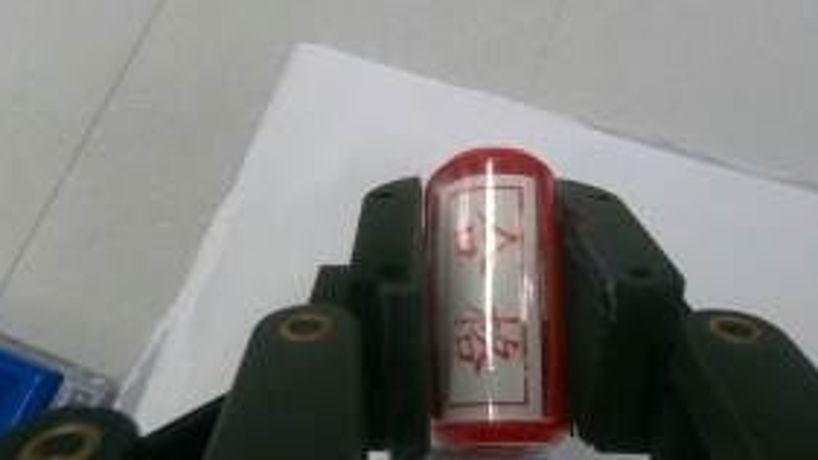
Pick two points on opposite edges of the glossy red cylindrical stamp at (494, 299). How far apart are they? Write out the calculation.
True span: about 5.0 cm
Endpoints: (489, 149), (500, 451)
Apparent span = sqrt((500 - 489)^2 + (451 - 149)^2) = 302 px
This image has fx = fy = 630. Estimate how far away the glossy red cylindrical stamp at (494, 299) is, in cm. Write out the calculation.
Distance = focal length * true span / apparent span = 630 * 5.0 / 302 = 10.4 cm
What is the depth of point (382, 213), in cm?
10.2
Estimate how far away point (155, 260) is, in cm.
13.5
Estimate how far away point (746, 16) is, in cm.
15.6
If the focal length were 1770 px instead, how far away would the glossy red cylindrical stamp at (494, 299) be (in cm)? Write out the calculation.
Distance = focal length * true span / apparent span = 1770 * 5.0 / 302 = 29.3 cm
